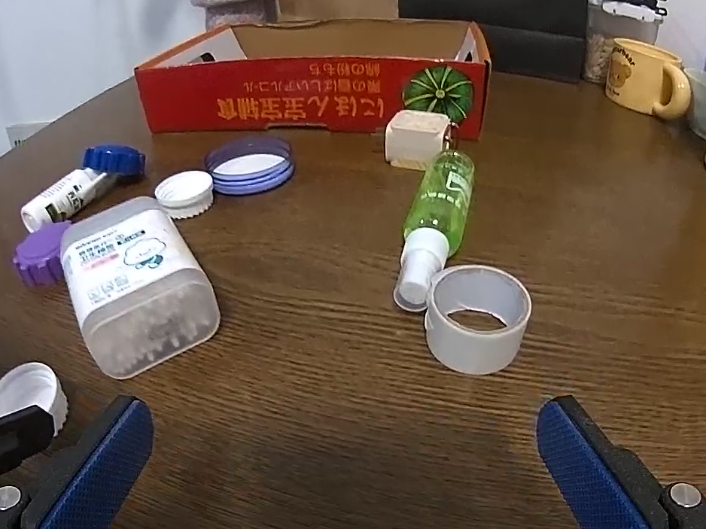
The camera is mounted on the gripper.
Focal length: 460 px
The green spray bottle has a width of 3 centimeters.
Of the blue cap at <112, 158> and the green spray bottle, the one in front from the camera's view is the green spray bottle.
